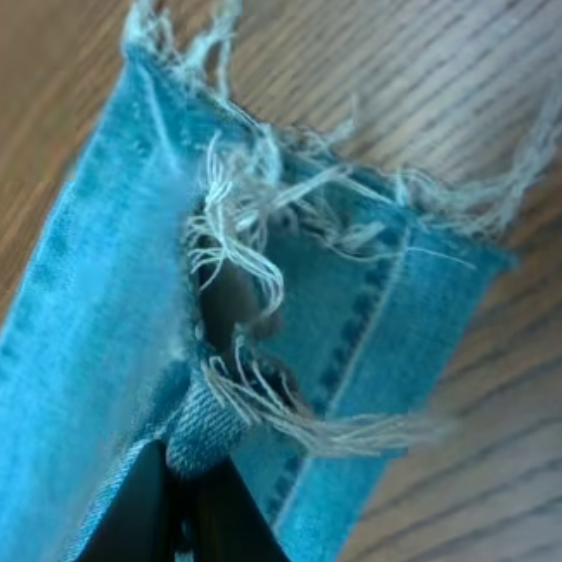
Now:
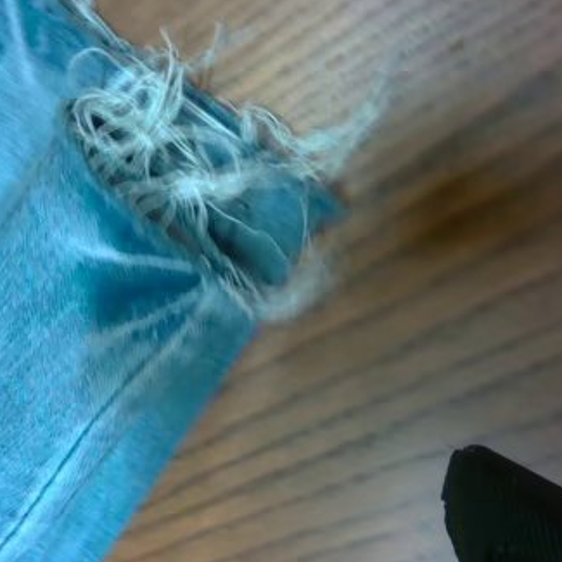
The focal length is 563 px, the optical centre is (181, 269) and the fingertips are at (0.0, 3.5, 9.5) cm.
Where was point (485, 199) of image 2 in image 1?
out of view
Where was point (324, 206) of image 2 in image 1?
[498, 260]
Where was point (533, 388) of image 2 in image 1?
out of view
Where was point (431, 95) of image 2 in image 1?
out of view
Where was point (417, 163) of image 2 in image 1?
out of view
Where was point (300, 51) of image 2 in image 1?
[444, 102]
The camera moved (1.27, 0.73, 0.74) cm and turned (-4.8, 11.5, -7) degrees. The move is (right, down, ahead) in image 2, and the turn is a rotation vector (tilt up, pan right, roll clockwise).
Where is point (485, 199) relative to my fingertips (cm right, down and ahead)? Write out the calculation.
In image 1: out of view, so can't triangulate
Depth: about 12.8 cm
Right of the camera = (x - centre x) * depth / focal length = (485 - 181) * 12.8 / 563 = 6.9 cm
Down from the camera = (y - centre y) * depth / focal length = (199 - 269) * 12.8 / 563 = -1.6 cm
From the fingertips = (right, down, depth) - fingertips = (6.9, -1.6, 12.8) - (0.0, 3.5, 9.5) = (6.9, -5.1, 3.3) cm
If I closed now, would that point be between the fingertips? no
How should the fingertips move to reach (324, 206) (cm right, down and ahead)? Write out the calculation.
In image 1: (498, 260)
Lens distortion: small
With the camera's turn undone = (498, 260) rotated by (4.8, -11.5, 7) degrees = (365, 244)
Shift in x = 365 - 324 = 41 px
Pixels from centre = 365 - 181 = 184 px
Depth = (focal length * move right - pixels from centre * move ahead) / shift = (563 * 1.27 - 184 * 0.74) / 41 = (715.01 - 136.16) / 41 = 578.85 / 41 = 14.1 cm
Right of the camera = (x - centre x) * depth / focal length = (324 - 181) * 14.1 / 563 = 3.6 cm
Down from the camera = (y - centre y) * depth / focal length = (206 - 269) * 14.1 / 563 = -1.6 cm
From the fingertips = (right, down, depth) - fingertips = (3.6, -1.6, 14.1) - (0.0, 3.5, 9.5) = (3.6, -5.1, 4.6) cm
If I closed now, would that point be between the fingertips? no
